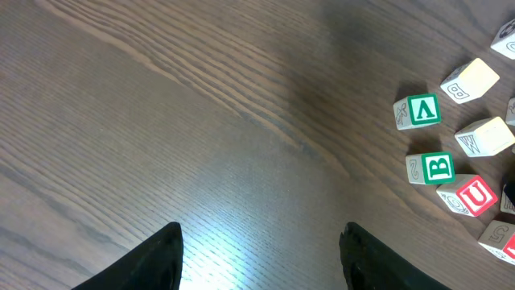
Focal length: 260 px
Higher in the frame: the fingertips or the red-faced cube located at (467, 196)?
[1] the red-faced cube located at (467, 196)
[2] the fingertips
[1]
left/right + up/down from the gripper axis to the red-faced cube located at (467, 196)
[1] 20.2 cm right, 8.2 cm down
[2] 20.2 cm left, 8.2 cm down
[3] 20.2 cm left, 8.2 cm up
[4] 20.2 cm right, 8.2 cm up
[1]
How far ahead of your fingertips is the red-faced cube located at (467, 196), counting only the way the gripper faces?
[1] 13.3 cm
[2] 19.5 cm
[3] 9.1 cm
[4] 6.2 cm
[1]
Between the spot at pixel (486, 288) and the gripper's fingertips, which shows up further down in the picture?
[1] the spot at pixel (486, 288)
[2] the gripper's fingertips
[1]
